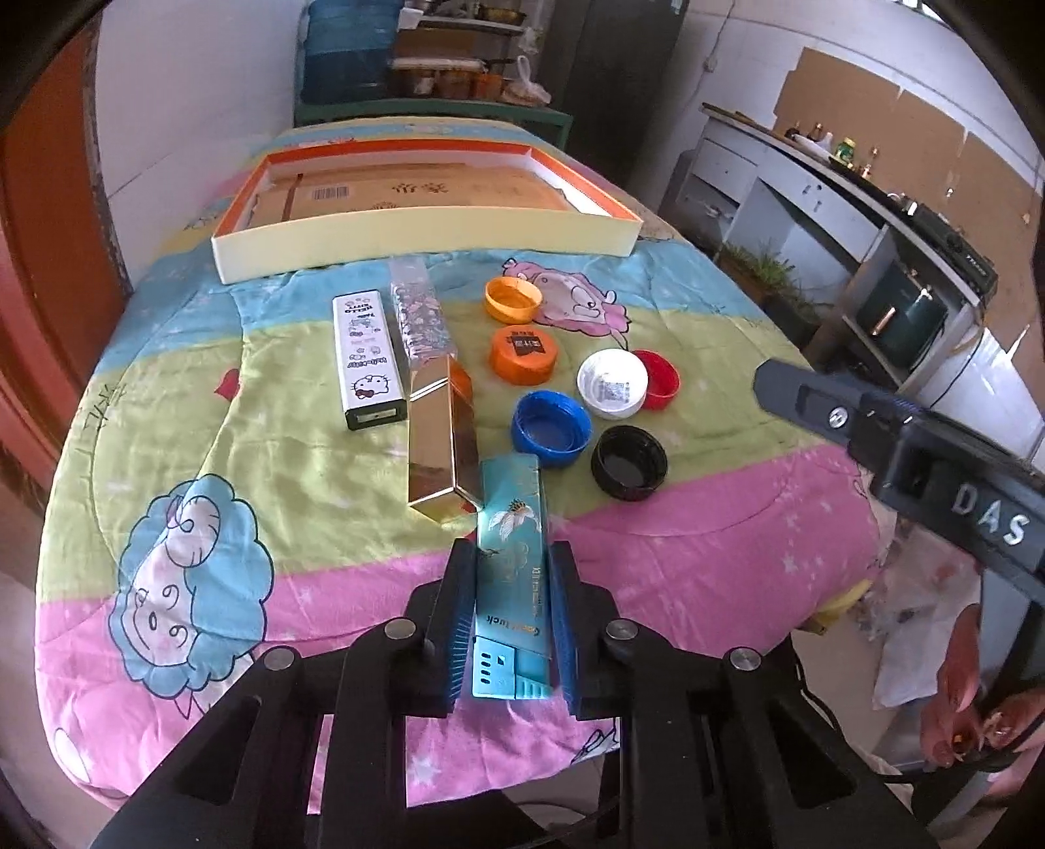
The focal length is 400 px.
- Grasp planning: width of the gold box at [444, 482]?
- 0.9 inches.
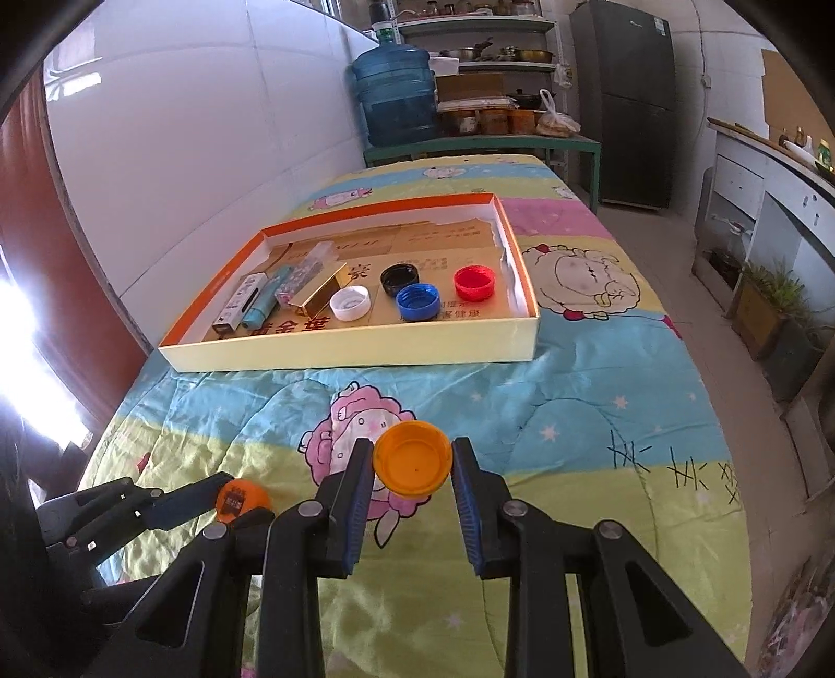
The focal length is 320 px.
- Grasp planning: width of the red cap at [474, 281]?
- 1.2 inches.
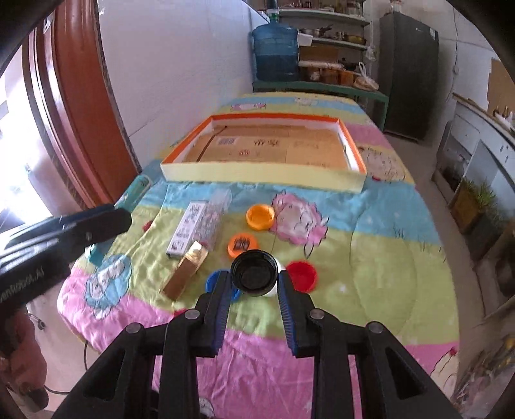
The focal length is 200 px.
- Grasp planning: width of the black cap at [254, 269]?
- 1.1 inches.
